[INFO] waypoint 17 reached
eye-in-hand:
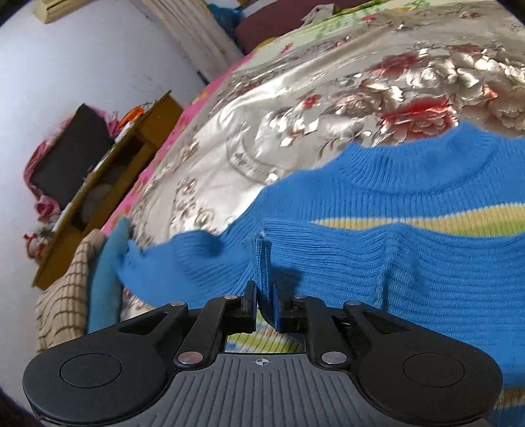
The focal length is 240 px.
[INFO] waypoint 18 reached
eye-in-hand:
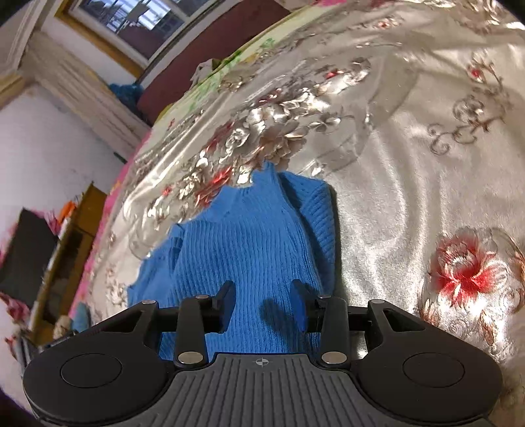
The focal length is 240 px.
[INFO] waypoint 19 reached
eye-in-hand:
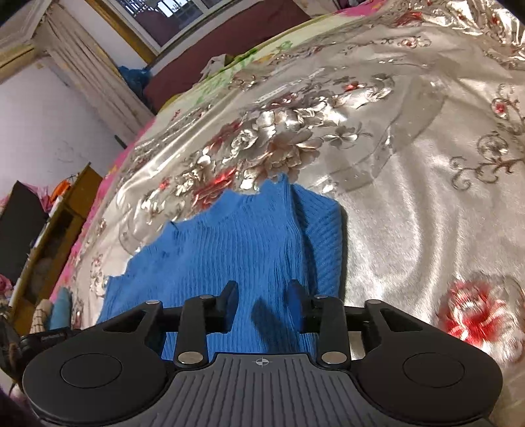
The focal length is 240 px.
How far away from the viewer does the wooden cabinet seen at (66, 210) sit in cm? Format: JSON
{"estimate_cm": 114.9}
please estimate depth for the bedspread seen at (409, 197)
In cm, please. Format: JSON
{"estimate_cm": 17.8}
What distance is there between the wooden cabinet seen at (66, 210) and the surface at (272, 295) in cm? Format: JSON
{"estimate_cm": 159.0}
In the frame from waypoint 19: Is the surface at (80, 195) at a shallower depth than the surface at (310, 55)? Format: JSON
{"estimate": false}
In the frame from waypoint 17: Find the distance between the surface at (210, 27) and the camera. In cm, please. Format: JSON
{"estimate_cm": 159.2}
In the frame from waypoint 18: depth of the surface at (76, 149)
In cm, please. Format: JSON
{"estimate_cm": 178.2}
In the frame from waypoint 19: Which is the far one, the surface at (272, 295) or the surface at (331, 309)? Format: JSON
{"estimate": "surface at (272, 295)"}
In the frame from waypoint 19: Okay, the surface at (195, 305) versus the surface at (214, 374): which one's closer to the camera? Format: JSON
{"estimate": "surface at (214, 374)"}
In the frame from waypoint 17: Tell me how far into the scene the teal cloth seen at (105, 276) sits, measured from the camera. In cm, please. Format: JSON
{"estimate_cm": 37.9}
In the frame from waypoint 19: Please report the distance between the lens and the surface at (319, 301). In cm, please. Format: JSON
{"estimate_cm": 9.2}
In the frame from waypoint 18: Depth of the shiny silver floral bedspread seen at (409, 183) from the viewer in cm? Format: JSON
{"estimate_cm": 17.2}
